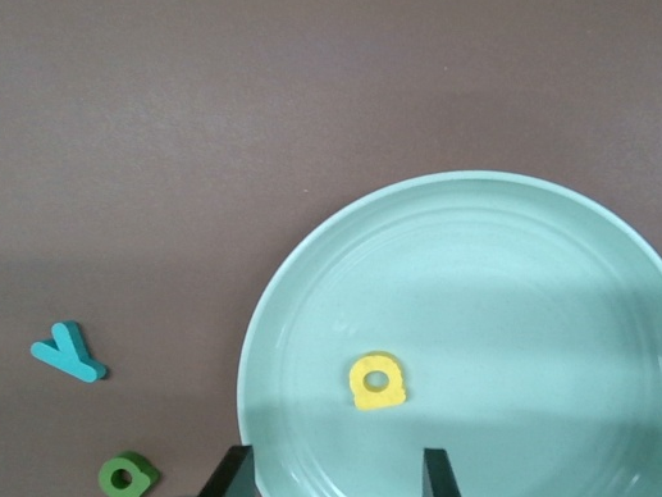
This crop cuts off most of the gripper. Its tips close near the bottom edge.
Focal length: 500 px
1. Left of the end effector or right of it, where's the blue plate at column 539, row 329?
right
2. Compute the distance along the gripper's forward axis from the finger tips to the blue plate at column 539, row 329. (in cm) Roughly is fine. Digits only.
7
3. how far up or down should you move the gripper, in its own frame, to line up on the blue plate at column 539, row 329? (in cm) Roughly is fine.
up: 4
